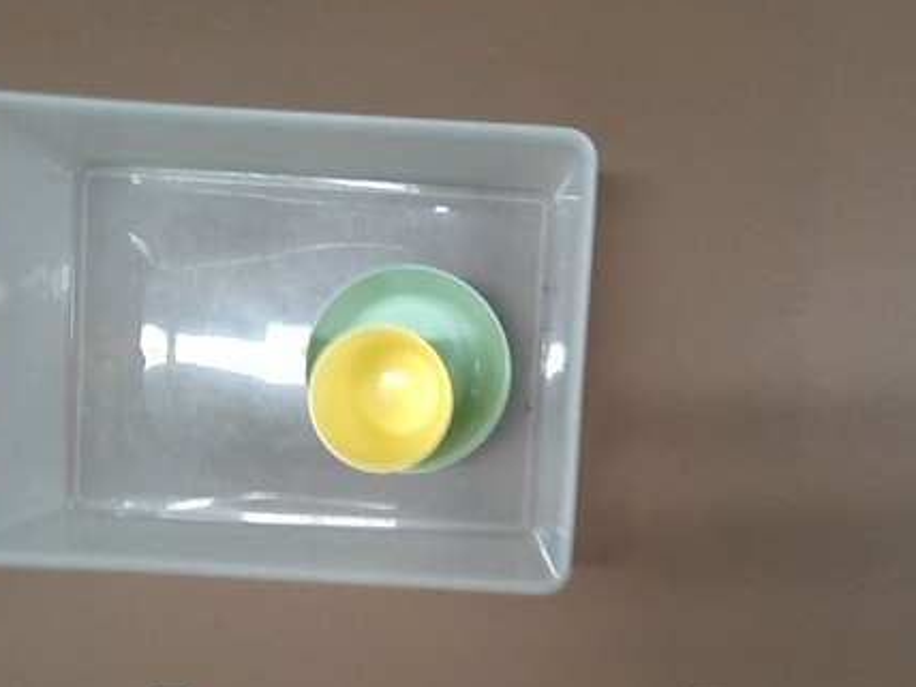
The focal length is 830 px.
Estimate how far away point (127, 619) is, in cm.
53.3
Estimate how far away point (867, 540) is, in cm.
54.3
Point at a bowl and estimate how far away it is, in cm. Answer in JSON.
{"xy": [471, 358], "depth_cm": 51.0}
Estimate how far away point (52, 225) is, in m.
0.491
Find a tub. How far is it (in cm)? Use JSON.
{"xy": [13, 339], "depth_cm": 46.2}
